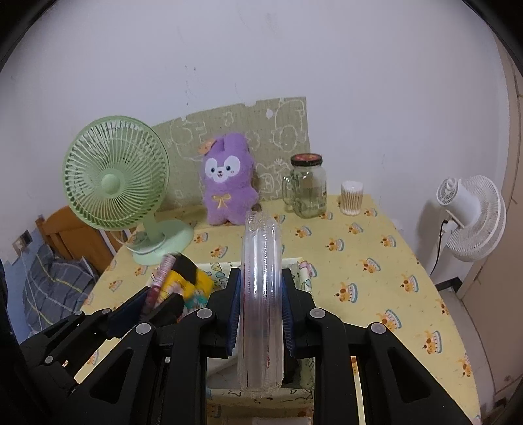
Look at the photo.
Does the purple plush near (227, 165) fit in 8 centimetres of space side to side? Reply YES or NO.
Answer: NO
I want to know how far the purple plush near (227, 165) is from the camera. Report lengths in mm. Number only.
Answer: 449
